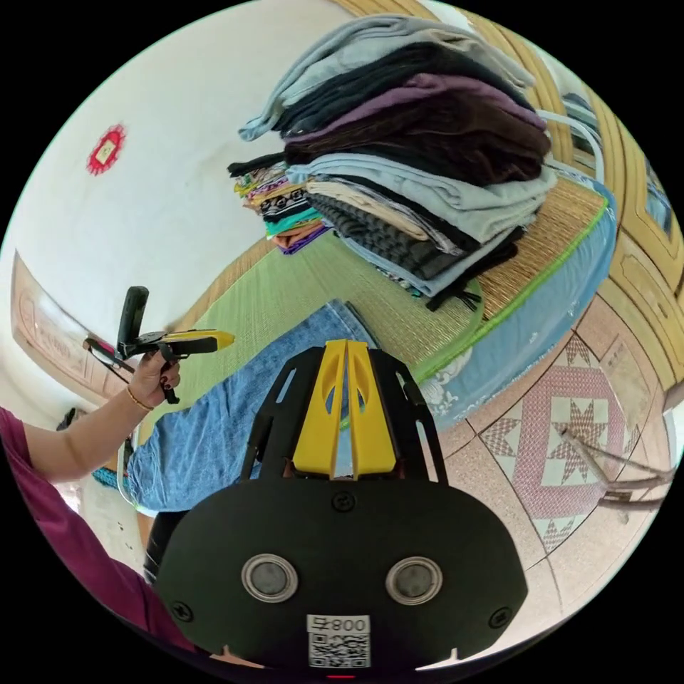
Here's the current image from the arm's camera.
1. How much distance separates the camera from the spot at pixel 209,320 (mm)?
725 mm
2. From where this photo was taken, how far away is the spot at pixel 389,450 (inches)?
2.5 in
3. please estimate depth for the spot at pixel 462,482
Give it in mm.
562 mm
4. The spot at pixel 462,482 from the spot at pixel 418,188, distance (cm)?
85.5 cm
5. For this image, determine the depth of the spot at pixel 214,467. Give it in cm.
32.1 cm
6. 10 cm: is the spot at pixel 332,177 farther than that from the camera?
yes
